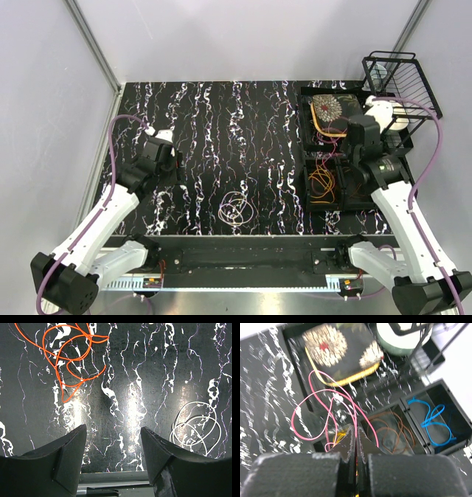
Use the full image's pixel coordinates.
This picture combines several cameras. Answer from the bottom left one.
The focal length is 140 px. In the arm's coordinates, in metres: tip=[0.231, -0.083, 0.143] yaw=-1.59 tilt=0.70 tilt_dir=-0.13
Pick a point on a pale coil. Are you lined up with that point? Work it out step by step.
Pale coil: at (197, 428)
Going straight down, the gripper lands at: (109, 409)
Offset right in the image ≈ 0.193 m
Offset up in the image ≈ -0.041 m
Image right, in the arm's axes = (cos(yaw), sin(yaw)) = (cos(-1.59), sin(-1.59)) = (-0.019, -1.000)
Image up, in the arm's axes = (-sin(yaw), cos(yaw)) = (1.000, -0.019)
Move = offset right × image right + offset up × image up = 0.193 × (-0.019, -1.000) + (-0.041) × (1.000, -0.019) = (-0.045, -0.192) m
Target = tip + move = (0.231, -0.083) + (-0.045, -0.192) = (0.186, -0.275) m
Distance to move = √((-0.045)² + (-0.192)²) = 0.197 m
Lined up (within 0.02 m)? 0.197 ≥ 0.02, so no
